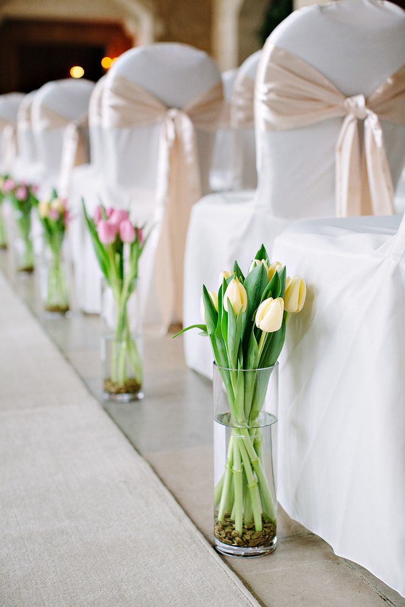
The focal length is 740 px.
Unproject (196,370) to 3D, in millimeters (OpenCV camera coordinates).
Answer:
(-21, 246, 2689)

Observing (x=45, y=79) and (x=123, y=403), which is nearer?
(x=123, y=403)

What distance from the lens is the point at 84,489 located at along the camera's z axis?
5.54 feet

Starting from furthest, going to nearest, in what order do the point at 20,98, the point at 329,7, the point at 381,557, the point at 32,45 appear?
1. the point at 32,45
2. the point at 20,98
3. the point at 329,7
4. the point at 381,557

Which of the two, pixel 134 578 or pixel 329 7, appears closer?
pixel 134 578

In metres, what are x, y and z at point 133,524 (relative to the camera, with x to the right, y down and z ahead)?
(-0.14, 0.45, 1.51)

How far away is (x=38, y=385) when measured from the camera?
2.49 meters

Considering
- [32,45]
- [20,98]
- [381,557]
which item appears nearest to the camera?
[381,557]

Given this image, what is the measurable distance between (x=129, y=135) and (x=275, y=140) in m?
1.19

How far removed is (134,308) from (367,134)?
0.91 metres

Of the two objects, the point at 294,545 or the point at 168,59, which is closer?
the point at 294,545

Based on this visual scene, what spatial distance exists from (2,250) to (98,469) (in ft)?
14.3

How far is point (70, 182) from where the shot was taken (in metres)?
4.34

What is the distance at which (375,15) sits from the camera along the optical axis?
2.12 metres

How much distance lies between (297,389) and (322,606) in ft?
1.34

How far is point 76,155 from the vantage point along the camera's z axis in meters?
4.70

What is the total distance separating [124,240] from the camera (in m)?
2.21

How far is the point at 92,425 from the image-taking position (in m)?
2.10

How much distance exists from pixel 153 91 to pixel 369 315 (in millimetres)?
2156

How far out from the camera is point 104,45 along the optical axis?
1484 centimetres

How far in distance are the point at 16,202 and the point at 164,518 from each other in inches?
131

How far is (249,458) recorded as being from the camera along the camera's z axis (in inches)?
54.6

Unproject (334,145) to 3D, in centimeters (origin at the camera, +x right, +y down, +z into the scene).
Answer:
(40, -48, 226)
